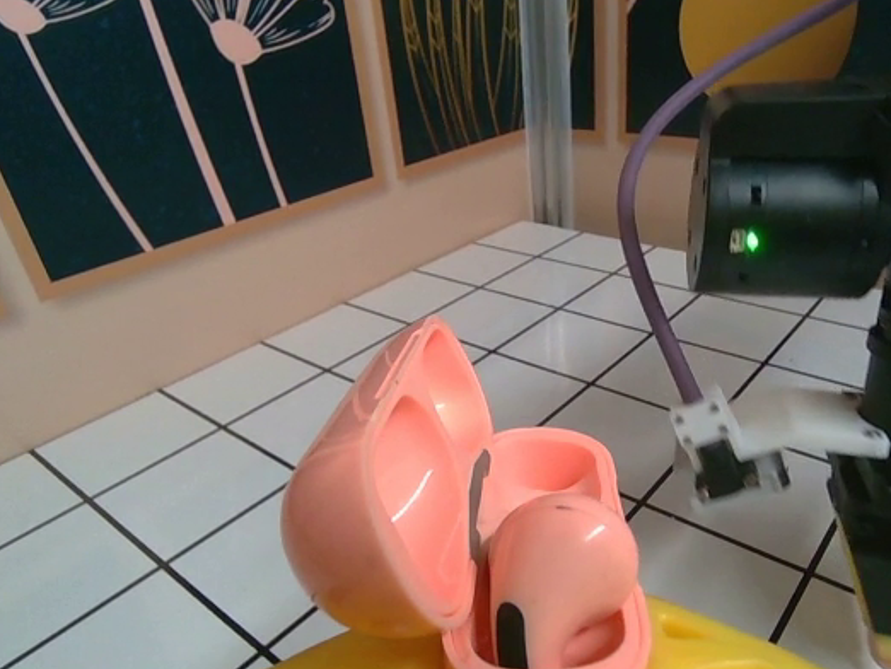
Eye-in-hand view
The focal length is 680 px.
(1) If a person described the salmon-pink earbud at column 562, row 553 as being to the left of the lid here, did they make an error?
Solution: yes
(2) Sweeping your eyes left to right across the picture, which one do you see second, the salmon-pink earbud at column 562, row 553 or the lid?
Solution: the salmon-pink earbud
